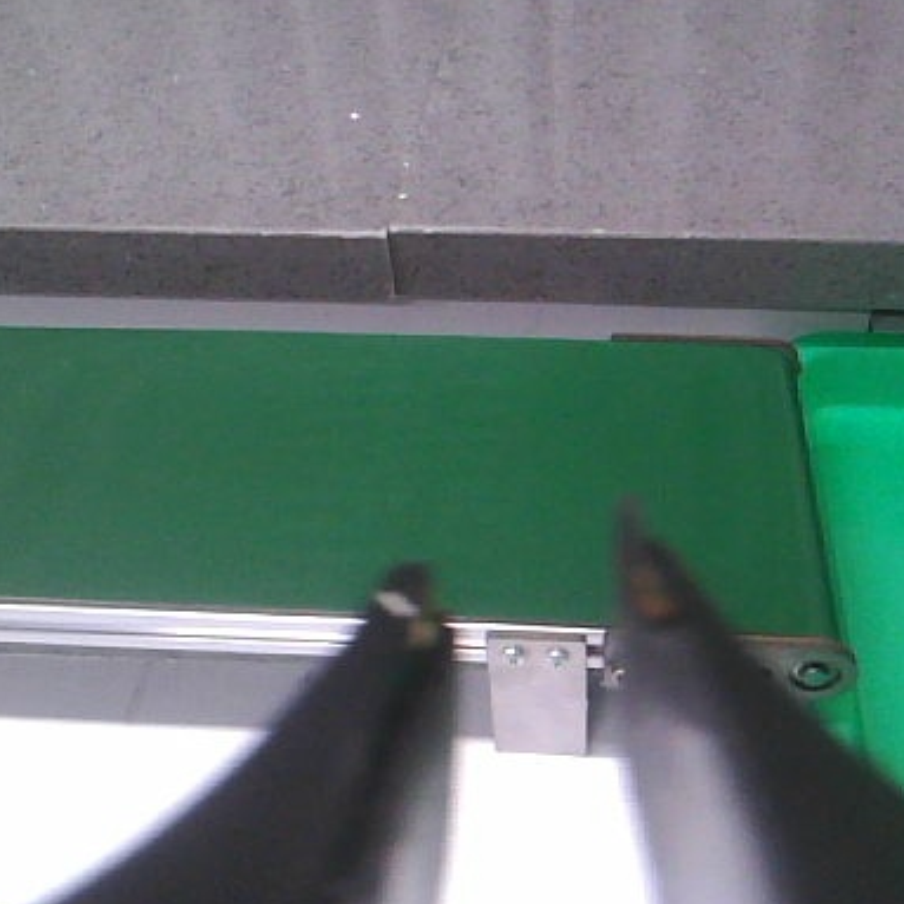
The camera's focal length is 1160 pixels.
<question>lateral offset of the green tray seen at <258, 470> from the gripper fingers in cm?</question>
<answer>10.1 cm to the left</answer>
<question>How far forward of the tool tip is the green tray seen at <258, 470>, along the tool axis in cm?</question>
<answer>~29.8 cm</answer>
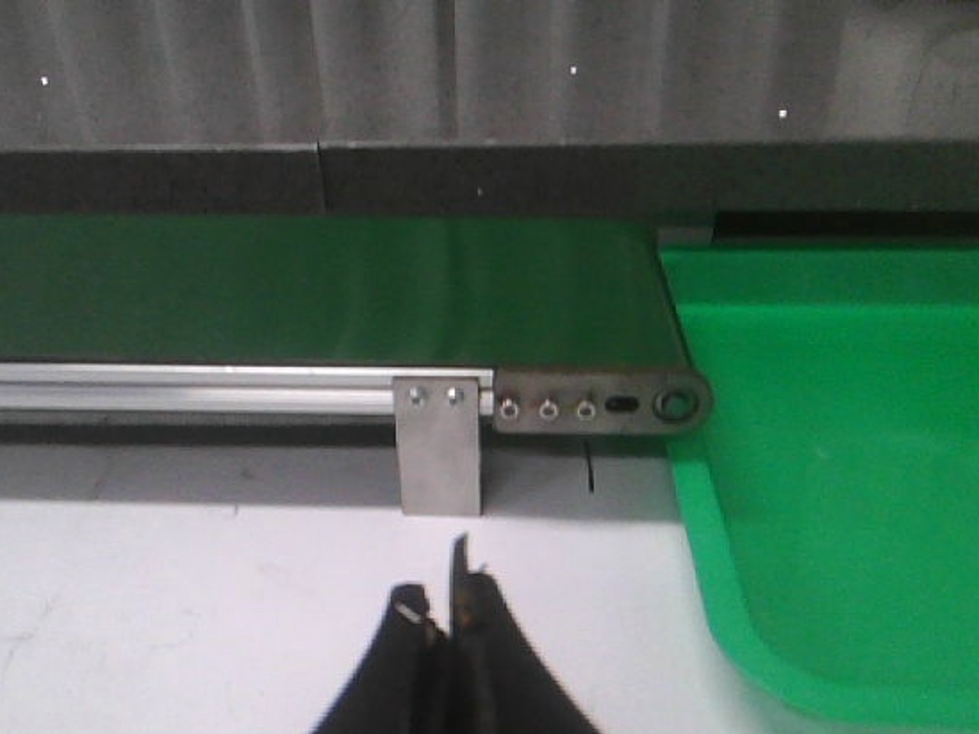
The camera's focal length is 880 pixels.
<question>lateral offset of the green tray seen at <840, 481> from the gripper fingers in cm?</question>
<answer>17.1 cm to the right</answer>
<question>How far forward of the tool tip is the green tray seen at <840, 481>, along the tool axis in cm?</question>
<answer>~24.6 cm</answer>
